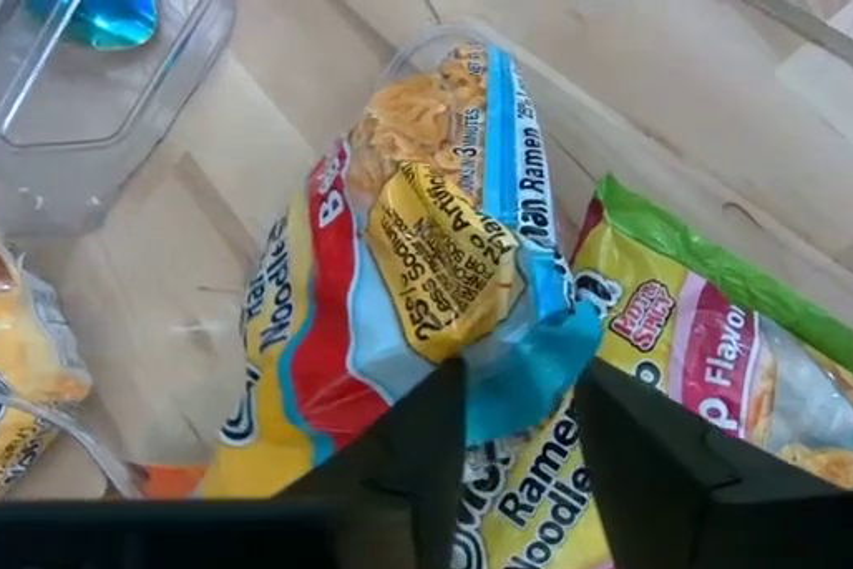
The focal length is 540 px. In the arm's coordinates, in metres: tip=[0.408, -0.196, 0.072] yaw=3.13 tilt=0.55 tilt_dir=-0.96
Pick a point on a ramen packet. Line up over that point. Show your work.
Ramen packet: pixel (709, 347)
Going straight down, the gripper lands at: (531, 389)
Offset right in the picture ≈ 0.035 m
Offset up in the picture ≈ 0.009 m
Picture right, in the arm's axes = (cos(yaw), sin(yaw)) = (cos(3.13), sin(3.13)) = (-1.000, 0.012)
Picture up, in the arm's axes = (-sin(yaw), cos(yaw)) = (-0.012, -1.000)
Move = offset right × picture right + offset up × picture up = 0.035 × (-1.000, 0.012) + 0.009 × (-0.012, -1.000) = (-0.035, -0.009) m
Target = tip + move = (0.408, -0.196) + (-0.035, -0.009) = (0.373, -0.205) m
Distance to move = √((-0.035)² + (-0.009)²) = 0.036 m
Lined up before the move (within 0.02 m)? 0.036 ≥ 0.02, so no
